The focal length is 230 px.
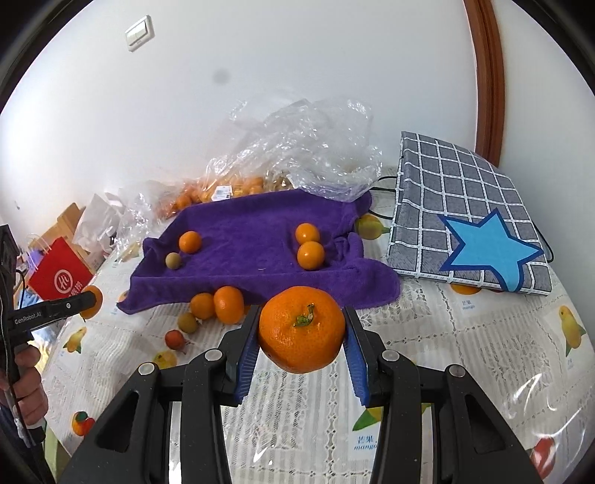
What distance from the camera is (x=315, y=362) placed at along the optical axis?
91 millimetres

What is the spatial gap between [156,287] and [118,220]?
493mm

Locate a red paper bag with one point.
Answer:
(60,275)

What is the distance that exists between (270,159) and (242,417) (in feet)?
1.507

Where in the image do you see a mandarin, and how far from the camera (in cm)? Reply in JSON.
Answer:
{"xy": [301, 329], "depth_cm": 9.3}

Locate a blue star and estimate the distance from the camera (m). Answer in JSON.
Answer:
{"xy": [479, 238], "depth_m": 0.235}

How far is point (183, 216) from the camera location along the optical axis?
41.7cm

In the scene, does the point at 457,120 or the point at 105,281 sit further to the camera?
the point at 457,120

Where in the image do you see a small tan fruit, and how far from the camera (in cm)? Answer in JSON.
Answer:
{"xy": [188, 322], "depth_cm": 23.1}

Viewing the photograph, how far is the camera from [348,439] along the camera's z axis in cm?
12.9

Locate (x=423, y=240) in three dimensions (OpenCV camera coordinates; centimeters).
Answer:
(15.1, -1.7, 25.8)

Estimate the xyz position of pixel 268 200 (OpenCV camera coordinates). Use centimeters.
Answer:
(-6.0, -9.6, 40.0)

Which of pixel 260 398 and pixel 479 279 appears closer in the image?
pixel 260 398

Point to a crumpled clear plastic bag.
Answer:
(297, 149)

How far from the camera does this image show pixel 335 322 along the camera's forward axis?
97 mm

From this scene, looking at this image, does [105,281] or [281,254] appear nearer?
[281,254]

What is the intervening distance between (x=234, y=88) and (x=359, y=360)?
55.7 cm

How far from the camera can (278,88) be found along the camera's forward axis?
1.331 ft

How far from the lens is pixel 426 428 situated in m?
0.119

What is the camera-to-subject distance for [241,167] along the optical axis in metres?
0.483

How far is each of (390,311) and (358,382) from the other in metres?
0.160

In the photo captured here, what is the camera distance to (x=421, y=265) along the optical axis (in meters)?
0.227
